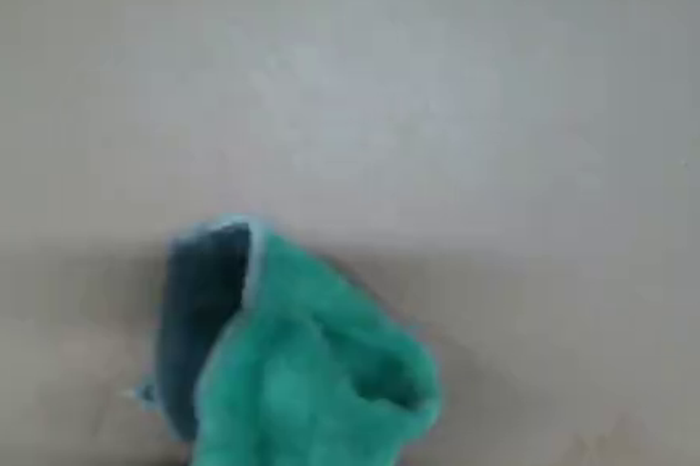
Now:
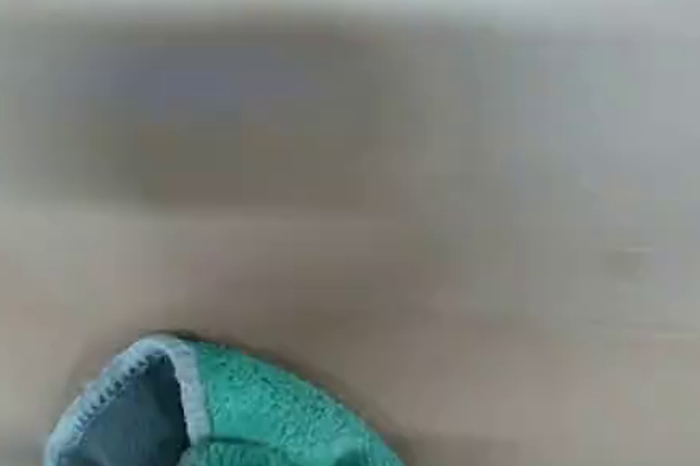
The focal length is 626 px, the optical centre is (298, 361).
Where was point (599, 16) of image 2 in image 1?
out of view
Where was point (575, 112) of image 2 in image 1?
out of view
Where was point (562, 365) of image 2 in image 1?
out of view
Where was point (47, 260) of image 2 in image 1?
[672, 430]
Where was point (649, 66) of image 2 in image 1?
out of view
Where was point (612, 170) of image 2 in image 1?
out of view
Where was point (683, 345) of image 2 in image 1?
out of view
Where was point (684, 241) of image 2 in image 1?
out of view
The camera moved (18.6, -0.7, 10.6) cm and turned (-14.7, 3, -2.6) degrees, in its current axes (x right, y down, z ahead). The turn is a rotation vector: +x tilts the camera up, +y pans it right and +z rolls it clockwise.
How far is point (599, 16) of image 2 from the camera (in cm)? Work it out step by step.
Same point in image 1: out of view, so can't triangulate
Estimated depth ≈ 11.4 cm
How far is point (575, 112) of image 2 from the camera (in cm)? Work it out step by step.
Same point in image 1: out of view, so can't triangulate
Estimated depth ≈ 12.2 cm
